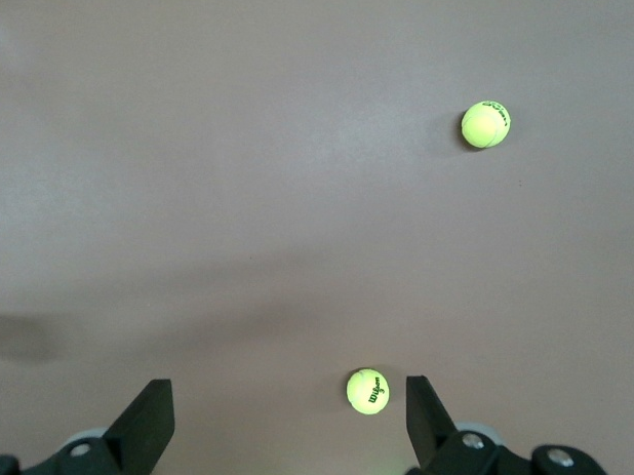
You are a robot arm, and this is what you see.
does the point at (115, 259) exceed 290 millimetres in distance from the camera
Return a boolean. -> true
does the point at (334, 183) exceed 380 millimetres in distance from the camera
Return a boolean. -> true
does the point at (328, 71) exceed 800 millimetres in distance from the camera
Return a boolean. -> false
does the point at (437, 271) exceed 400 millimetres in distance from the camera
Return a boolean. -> true
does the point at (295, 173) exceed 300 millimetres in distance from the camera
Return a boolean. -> true
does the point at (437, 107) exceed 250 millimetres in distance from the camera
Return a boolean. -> true
